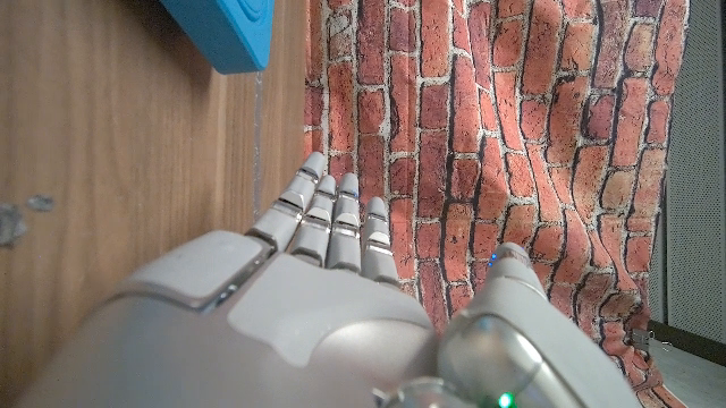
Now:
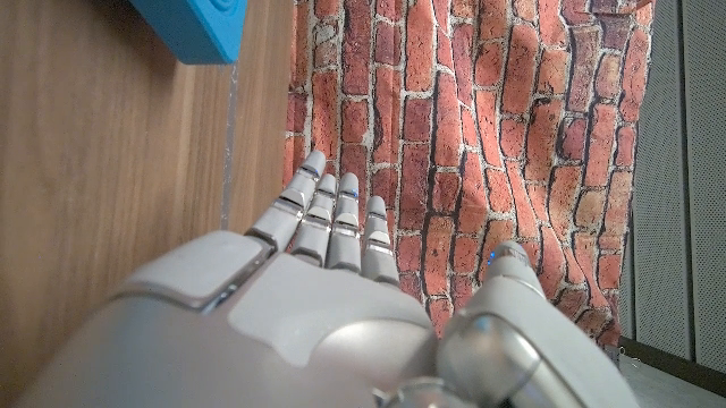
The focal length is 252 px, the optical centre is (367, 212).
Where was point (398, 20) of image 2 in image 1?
[412, 5]
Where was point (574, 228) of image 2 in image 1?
[600, 210]
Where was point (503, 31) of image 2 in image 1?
[522, 7]
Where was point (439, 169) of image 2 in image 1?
[457, 156]
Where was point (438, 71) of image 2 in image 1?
[455, 55]
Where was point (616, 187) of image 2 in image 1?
[647, 166]
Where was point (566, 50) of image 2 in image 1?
[592, 22]
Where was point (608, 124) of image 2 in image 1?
[639, 99]
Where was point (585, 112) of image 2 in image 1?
[614, 88]
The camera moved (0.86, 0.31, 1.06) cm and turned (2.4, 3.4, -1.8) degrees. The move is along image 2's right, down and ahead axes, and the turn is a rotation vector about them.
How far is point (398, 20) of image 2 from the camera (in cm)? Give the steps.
In image 1: (412, 5)
Lens distortion: small, but non-square pixels can throw off triangulation
Depth ≈ 54.7 cm
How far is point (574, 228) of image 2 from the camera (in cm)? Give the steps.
In image 1: (600, 210)
Lens distortion: small
Without the rotation = (600, 210) rotated by (-2.4, -3.4, 1.8) degrees = (574, 227)
Disparity in y = 227 - 228 = -1 px, too small to triangulate
Depth ≈ 65.4 cm
